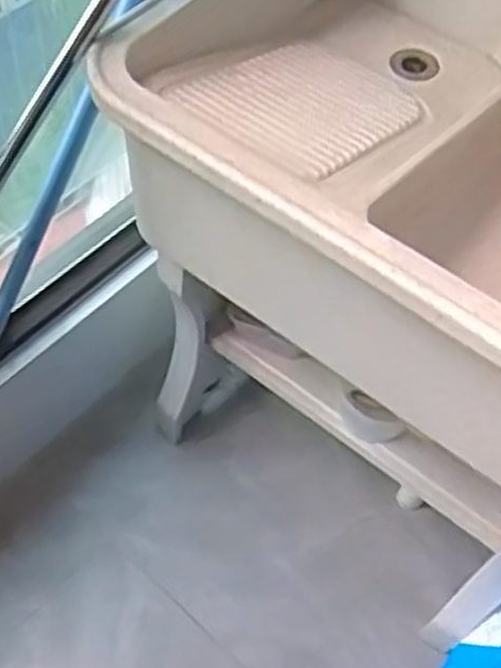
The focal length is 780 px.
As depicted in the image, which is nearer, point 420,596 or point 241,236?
point 241,236

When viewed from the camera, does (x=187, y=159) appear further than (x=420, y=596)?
No

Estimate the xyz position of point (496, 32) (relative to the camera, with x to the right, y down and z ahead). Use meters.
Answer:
(0.317, -0.390, 1.157)

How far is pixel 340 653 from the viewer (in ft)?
4.29

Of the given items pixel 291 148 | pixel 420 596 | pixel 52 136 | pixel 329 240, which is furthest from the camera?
pixel 420 596

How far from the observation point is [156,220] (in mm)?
1015

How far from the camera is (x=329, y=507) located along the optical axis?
1468mm

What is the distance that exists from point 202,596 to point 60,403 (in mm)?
424

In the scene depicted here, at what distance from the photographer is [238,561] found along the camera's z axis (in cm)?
138.4

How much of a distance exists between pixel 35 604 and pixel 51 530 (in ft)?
0.45

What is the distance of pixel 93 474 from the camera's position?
144.1 centimetres

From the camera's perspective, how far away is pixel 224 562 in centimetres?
137.8

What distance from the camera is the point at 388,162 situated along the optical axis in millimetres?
932

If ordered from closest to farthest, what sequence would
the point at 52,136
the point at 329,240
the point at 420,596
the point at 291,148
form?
the point at 329,240 → the point at 291,148 → the point at 52,136 → the point at 420,596

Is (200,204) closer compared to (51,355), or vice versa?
(200,204)

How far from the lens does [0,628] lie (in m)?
1.25

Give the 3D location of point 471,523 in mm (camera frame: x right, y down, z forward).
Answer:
(319, 281, 1161)

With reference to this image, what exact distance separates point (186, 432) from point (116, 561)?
0.30m

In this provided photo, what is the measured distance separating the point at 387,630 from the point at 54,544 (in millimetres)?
607

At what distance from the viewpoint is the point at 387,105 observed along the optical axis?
1.05 m

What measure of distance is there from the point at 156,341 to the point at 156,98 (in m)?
0.69

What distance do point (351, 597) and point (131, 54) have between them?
957 millimetres

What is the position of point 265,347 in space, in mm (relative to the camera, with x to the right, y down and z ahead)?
(21, 27, 1291)
